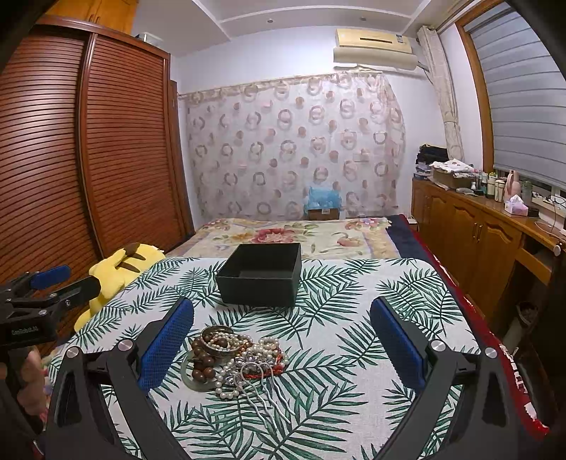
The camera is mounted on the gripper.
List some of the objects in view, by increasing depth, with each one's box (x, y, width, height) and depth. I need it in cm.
- floral blanket: [48, 257, 431, 203]; 18.3 cm
- black box: [216, 243, 85, 64]; 43.6 cm
- yellow plush toy: [74, 243, 91, 89]; 58.4 cm
- floral blanket: [169, 217, 230, 43]; 123.4 cm
- patterned curtain: [187, 73, 218, 148]; 209.8 cm
- blue plastic bag: [305, 186, 37, 26]; 214.4 cm

